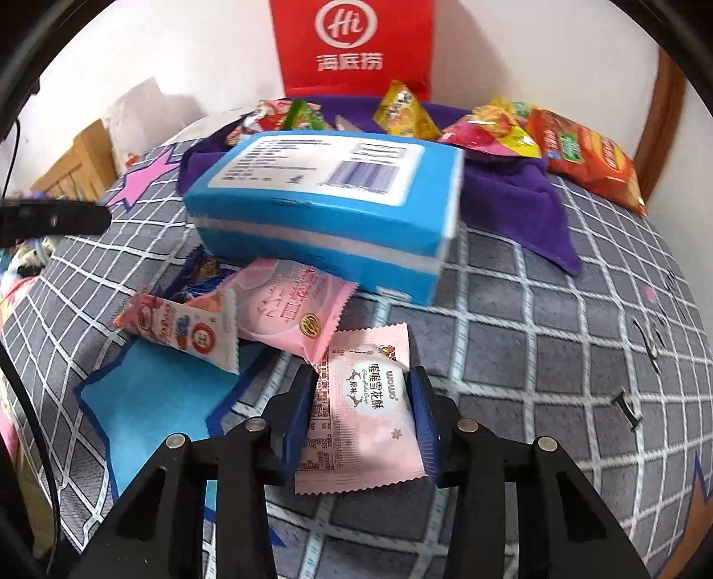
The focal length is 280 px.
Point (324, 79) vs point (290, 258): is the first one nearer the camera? no
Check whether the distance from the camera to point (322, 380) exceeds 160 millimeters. no
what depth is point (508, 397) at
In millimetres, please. about 114 millimeters
